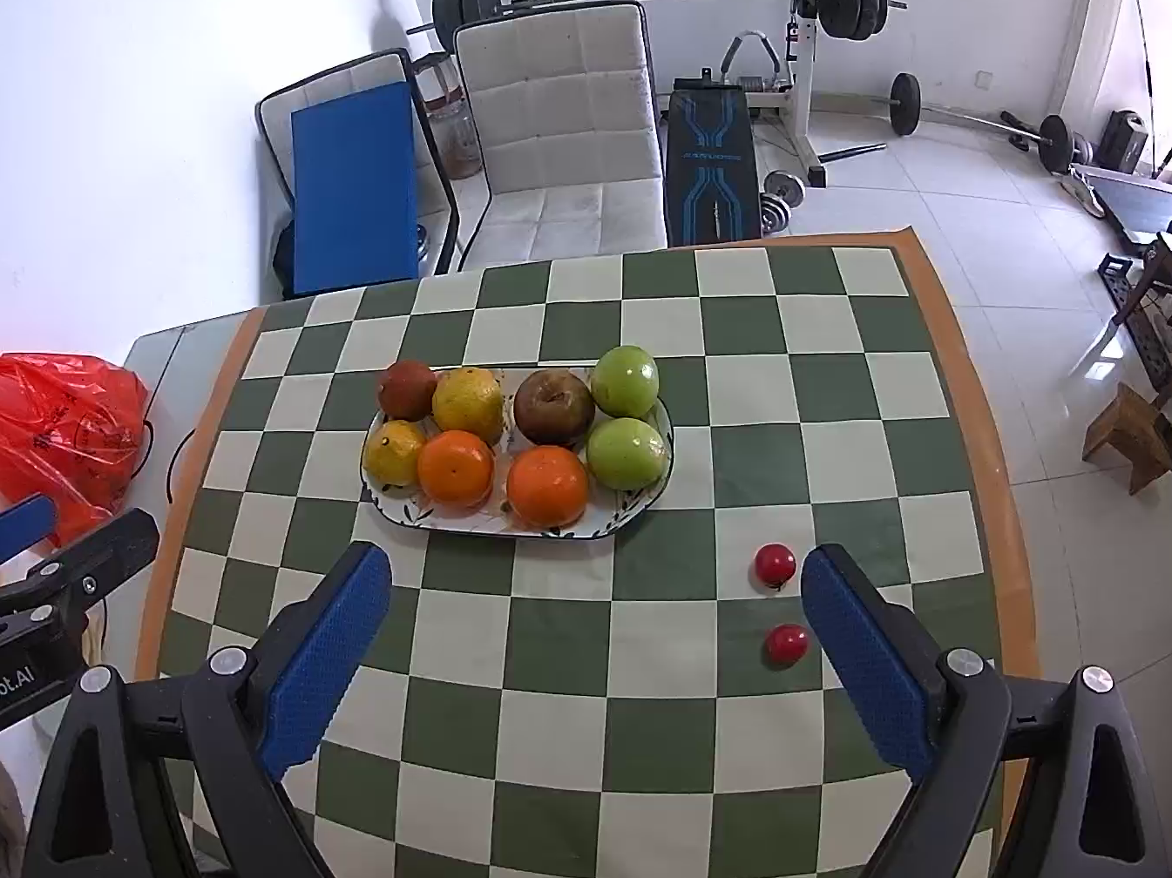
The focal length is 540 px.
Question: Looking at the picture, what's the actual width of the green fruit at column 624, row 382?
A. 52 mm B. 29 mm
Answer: A. 52 mm

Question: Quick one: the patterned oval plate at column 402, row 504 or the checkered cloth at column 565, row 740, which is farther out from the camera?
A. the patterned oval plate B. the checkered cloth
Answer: A. the patterned oval plate

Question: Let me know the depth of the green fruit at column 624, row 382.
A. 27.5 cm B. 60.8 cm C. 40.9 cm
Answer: C. 40.9 cm

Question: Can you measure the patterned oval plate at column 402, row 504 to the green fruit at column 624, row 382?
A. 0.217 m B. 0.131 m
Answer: A. 0.217 m

